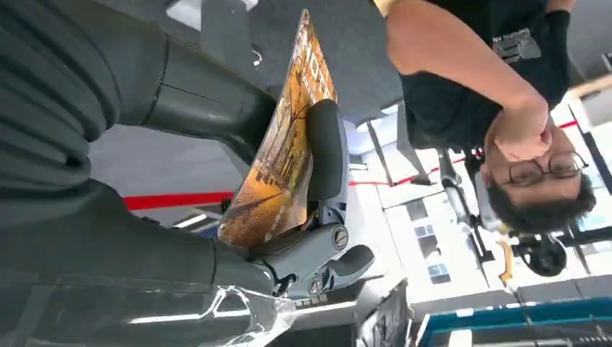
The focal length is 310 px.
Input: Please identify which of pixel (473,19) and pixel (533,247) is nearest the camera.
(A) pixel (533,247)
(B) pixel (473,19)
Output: B
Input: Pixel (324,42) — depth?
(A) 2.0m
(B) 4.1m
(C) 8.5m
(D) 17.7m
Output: A
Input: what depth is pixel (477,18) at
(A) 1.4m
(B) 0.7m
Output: B
